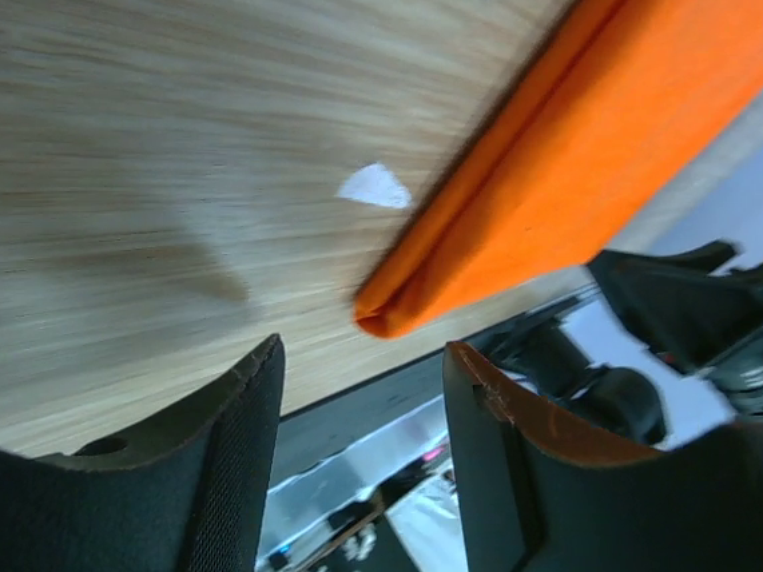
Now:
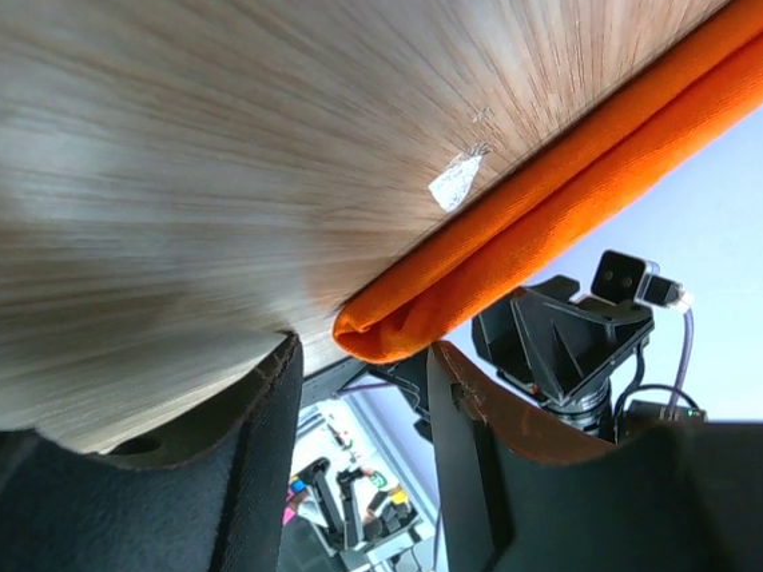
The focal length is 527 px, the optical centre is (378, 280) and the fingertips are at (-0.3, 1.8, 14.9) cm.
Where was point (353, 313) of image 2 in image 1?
[363, 301]
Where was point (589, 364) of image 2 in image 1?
[737, 333]
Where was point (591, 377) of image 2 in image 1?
[737, 348]
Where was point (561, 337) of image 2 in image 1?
[690, 306]
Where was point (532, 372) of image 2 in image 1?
[662, 343]
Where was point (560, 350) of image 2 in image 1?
[689, 321]
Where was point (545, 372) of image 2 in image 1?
[672, 344]
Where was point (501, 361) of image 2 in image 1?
[636, 331]
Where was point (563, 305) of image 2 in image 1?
[687, 272]
